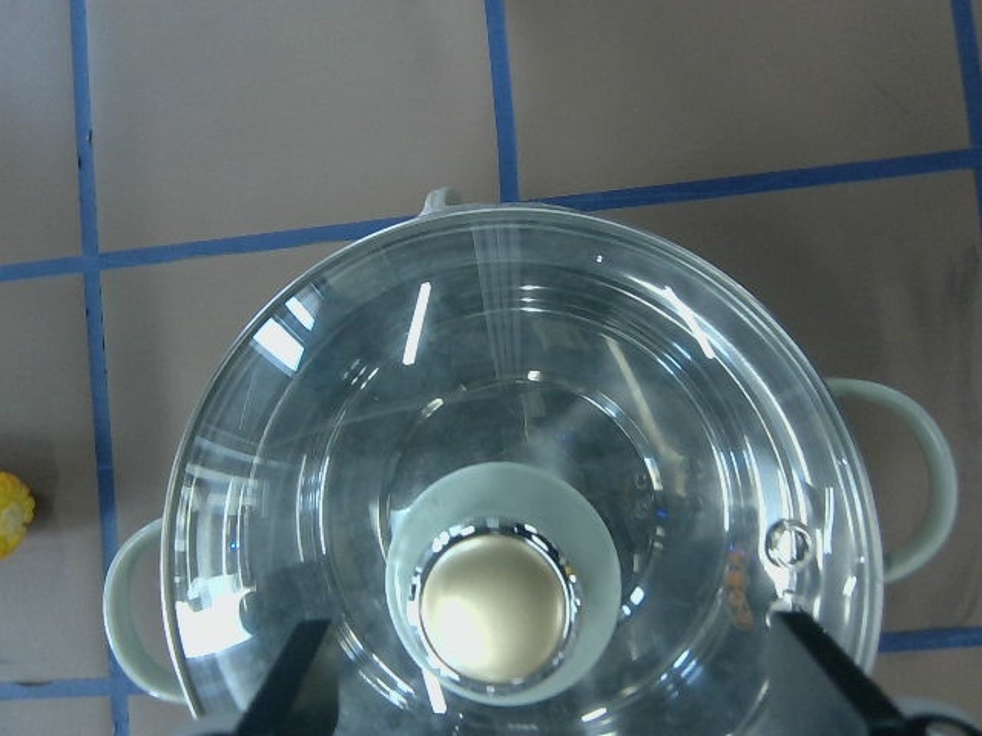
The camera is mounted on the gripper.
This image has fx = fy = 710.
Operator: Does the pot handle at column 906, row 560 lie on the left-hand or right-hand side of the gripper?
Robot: right
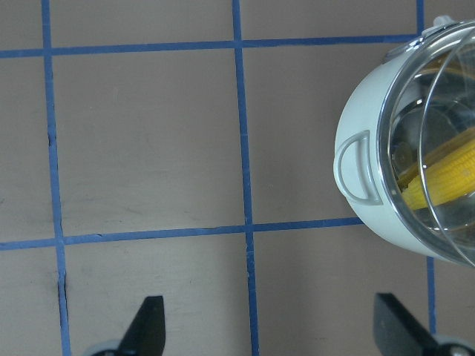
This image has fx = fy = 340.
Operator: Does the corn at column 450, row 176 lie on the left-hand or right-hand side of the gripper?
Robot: right
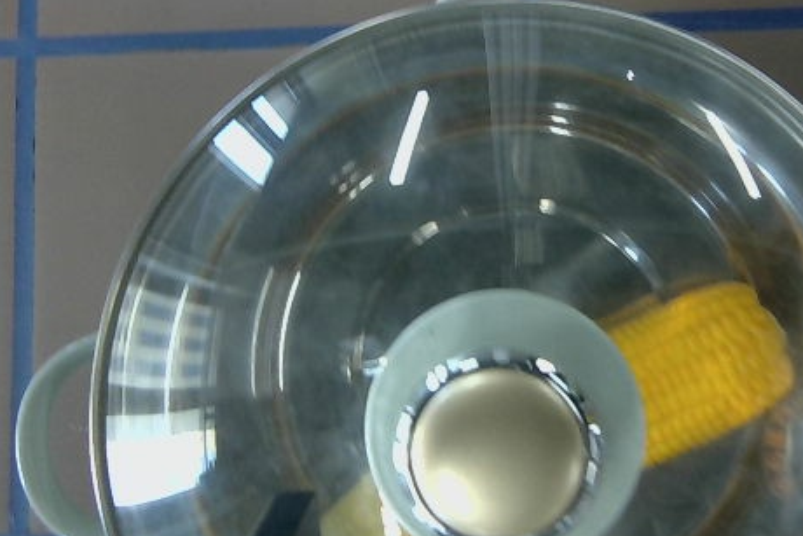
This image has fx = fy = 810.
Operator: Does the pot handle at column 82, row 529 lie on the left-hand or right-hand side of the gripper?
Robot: left
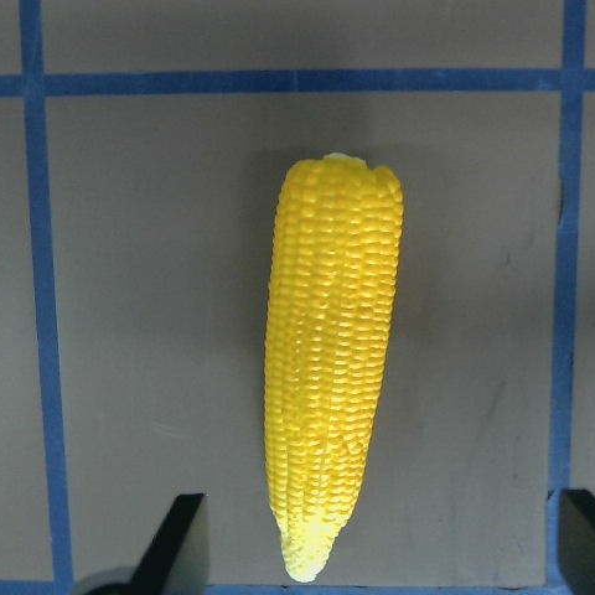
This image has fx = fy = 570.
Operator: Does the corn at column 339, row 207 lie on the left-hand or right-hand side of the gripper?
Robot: left
